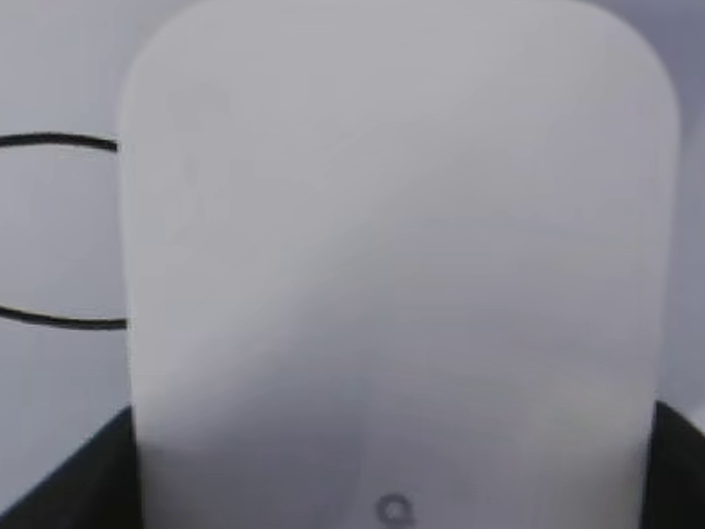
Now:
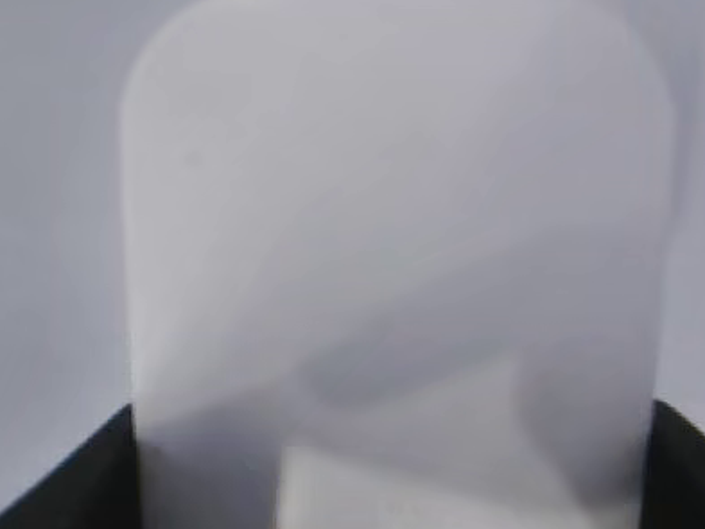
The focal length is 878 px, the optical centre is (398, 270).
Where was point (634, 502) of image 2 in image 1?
on the gripper
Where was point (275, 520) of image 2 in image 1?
moved
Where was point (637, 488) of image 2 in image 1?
on the gripper
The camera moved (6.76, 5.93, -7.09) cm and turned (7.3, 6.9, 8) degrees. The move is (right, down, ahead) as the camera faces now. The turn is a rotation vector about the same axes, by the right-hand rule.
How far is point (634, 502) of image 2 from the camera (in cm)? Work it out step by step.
In image 1: it moves with the camera, so can't triangulate
Estimated depth ≈ 10.8 cm
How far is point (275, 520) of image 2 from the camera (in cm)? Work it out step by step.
In image 1: it moved, so can't triangulate
Estimated depth ≈ 10.6 cm
